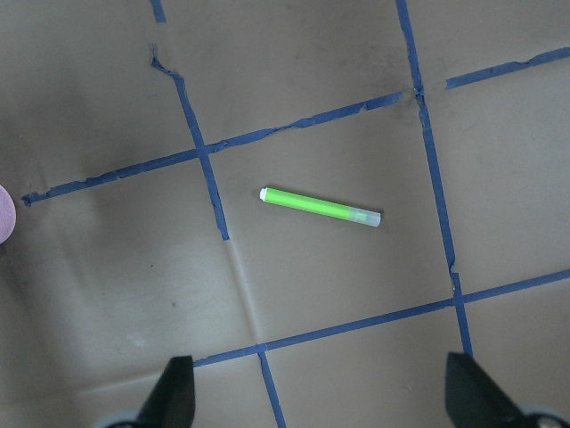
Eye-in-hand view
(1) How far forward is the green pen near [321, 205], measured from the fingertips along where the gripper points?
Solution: approximately 29.0 centimetres
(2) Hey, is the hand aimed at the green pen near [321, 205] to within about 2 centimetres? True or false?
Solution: false
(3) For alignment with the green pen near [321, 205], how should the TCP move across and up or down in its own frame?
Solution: right: 2.4 centimetres, then up: 4.1 centimetres
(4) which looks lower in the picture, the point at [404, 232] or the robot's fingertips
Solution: the robot's fingertips
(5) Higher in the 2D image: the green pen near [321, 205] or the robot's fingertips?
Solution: the green pen near [321, 205]
